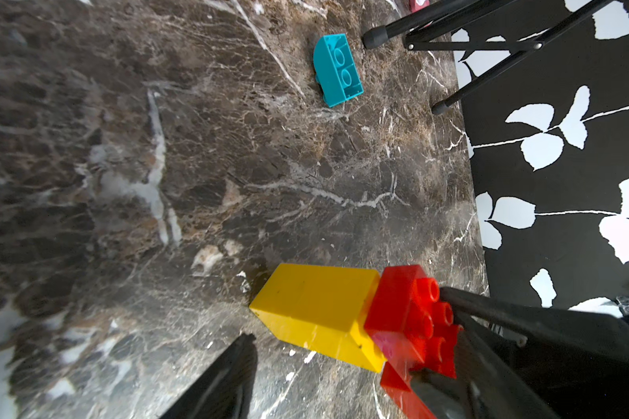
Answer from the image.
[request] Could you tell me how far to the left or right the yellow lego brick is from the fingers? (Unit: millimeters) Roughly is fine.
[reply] Left: 20 millimetres.
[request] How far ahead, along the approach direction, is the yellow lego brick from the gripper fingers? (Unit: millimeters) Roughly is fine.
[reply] Approximately 34 millimetres.
